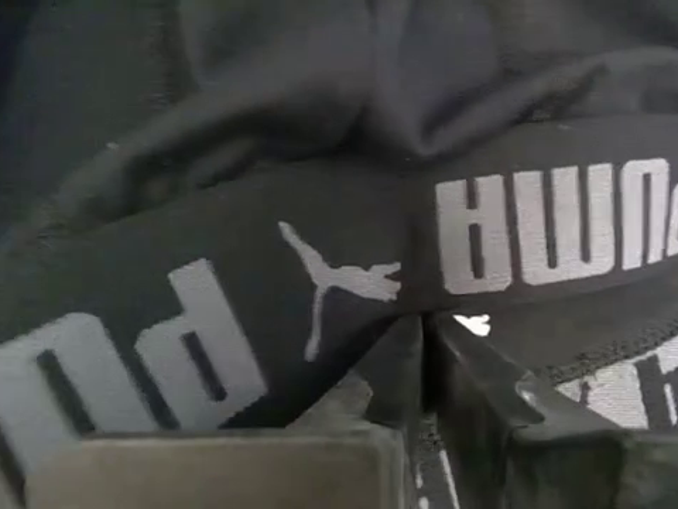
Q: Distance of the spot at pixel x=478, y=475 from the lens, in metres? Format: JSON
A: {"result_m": 0.067}
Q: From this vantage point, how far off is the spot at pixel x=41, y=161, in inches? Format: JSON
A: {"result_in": 3.7}
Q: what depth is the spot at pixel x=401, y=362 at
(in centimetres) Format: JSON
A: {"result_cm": 7.8}
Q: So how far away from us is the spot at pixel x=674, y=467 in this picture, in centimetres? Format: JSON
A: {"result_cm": 3.2}
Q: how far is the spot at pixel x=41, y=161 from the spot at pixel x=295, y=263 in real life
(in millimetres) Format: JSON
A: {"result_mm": 54}
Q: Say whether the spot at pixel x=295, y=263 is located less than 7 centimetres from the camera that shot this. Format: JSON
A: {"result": false}
